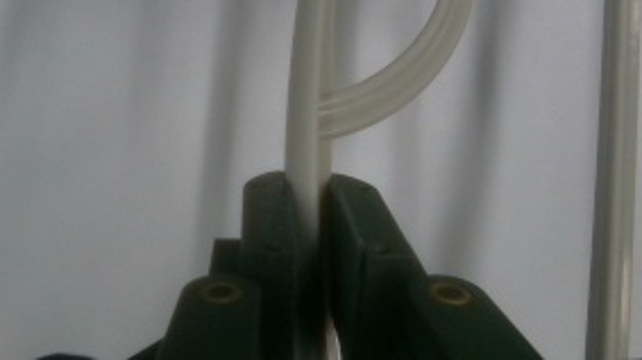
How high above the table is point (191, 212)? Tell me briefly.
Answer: Its height is 0.0 centimeters.
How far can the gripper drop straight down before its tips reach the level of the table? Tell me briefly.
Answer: The drop is 7.0 centimeters.
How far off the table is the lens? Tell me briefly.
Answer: It's 18.1 centimeters up.
